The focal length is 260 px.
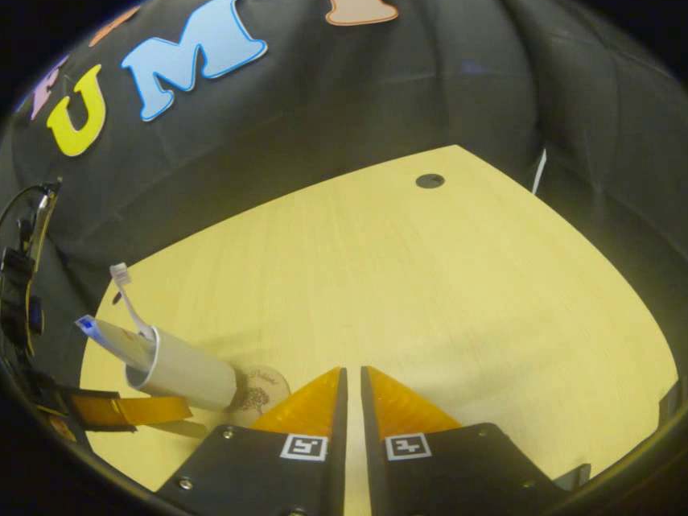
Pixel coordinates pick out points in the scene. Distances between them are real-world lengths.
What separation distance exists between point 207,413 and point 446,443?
1.064 feet

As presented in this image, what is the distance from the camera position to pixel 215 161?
1.663 ft

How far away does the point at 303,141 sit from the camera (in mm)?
502

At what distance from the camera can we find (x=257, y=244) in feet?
1.59

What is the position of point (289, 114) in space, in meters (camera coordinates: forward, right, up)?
(0.454, -0.119, 0.337)

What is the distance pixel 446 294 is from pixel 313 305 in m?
0.17

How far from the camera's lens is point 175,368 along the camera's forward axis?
16.8 centimetres

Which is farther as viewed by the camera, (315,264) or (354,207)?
(354,207)

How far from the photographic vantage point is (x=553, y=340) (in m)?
0.19

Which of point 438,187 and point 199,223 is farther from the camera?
point 199,223

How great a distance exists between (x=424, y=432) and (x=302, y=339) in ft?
0.78

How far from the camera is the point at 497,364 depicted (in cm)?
19.7

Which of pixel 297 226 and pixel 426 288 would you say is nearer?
pixel 426 288

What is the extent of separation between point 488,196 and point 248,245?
1.502 ft

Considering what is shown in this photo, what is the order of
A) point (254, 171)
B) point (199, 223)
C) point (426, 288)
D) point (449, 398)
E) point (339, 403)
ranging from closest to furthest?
point (339, 403)
point (449, 398)
point (426, 288)
point (254, 171)
point (199, 223)

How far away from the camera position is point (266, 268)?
0.42m

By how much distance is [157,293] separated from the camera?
482 mm

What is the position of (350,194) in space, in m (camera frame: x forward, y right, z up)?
(0.512, 0.012, 0.147)

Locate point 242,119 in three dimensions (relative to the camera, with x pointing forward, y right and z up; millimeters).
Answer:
(447, -221, 332)

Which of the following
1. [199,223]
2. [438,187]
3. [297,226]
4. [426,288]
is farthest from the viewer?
[199,223]

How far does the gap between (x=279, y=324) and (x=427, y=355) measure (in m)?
0.19

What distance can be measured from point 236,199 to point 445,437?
64.4cm

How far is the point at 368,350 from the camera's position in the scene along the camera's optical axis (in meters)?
0.26
